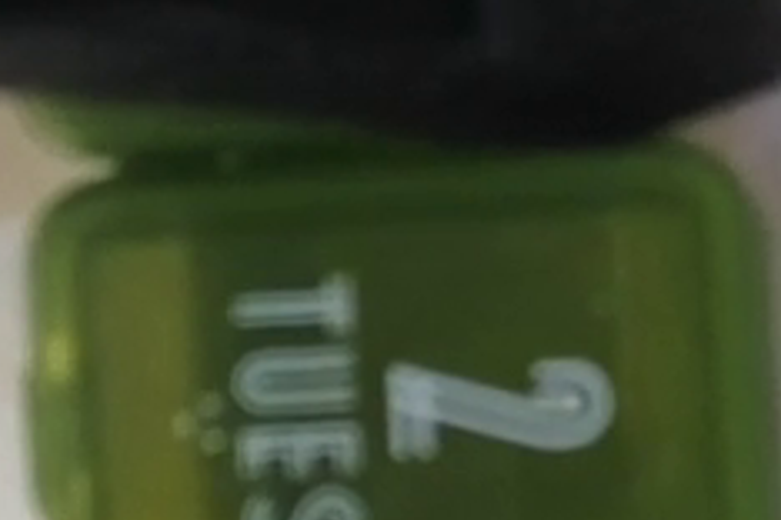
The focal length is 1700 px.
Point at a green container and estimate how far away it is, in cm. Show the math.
Position in the image: (372, 415)
Edge pixels: (35, 436), (771, 388)
Apparent span = √((771 − 35)² + (436 − 388)²) = 738 px
Real span ≈ 4.1 cm
Depth = focal length × real span ÷ apparent span = 1700 × 4.1 ÷ 738 = 9.4 cm
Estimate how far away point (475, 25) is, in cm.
8.0
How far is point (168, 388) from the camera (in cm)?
9.1
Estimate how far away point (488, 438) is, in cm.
9.1
